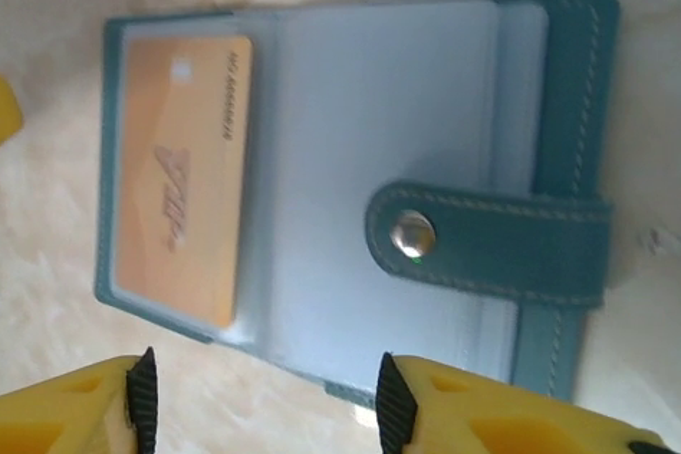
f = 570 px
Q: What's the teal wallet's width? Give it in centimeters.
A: Approximately 10.3 centimeters.
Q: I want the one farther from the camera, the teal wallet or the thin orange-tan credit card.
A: The thin orange-tan credit card is more distant.
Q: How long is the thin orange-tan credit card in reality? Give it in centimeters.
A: Best guess, 8.5 centimeters.
